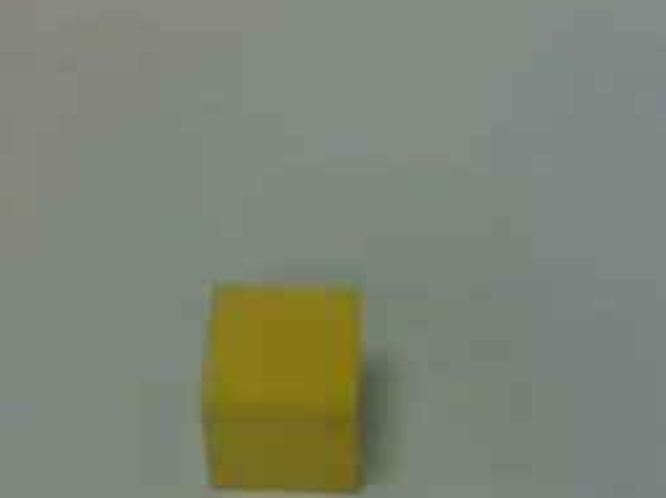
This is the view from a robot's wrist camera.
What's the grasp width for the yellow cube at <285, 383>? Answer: I'd put it at 3.9 centimetres.
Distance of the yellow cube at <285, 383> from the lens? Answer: Estimated at 38.9 centimetres.
